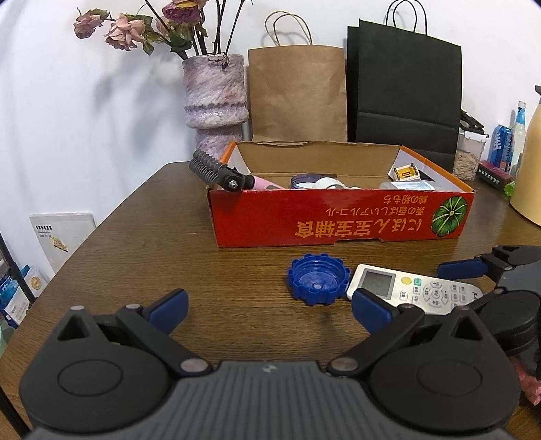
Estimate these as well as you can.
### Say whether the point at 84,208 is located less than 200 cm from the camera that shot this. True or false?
True.

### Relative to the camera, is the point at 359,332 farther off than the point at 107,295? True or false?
False.

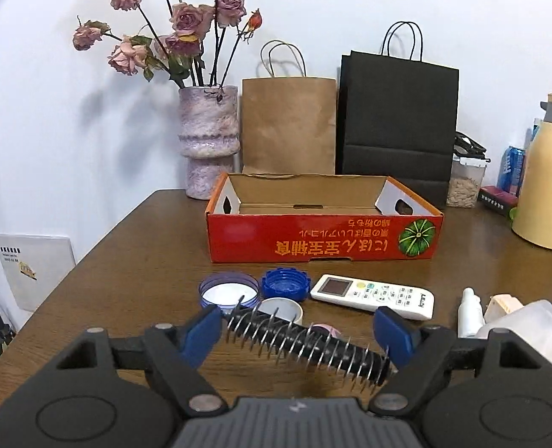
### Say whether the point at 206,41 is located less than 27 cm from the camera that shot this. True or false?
False.

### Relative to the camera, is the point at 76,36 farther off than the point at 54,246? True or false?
False.

